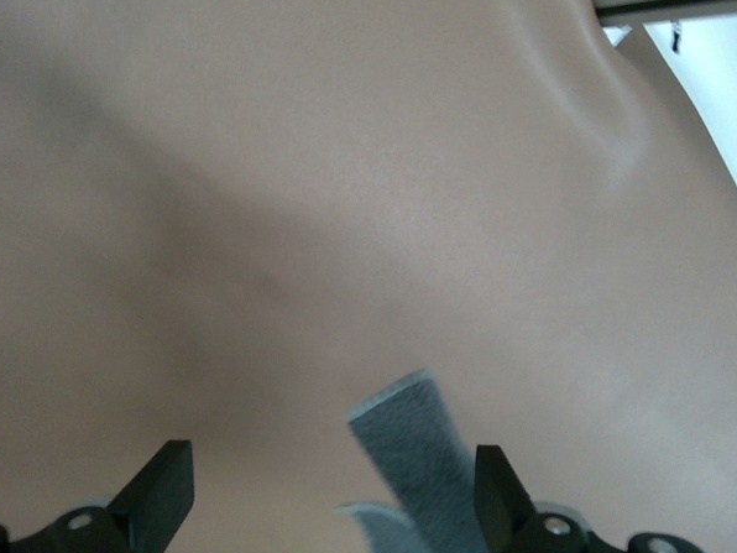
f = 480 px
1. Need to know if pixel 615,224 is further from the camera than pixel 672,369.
no
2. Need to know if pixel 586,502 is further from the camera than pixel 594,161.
yes
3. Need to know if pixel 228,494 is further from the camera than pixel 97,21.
yes
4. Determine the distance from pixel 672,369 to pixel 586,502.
24.2 cm
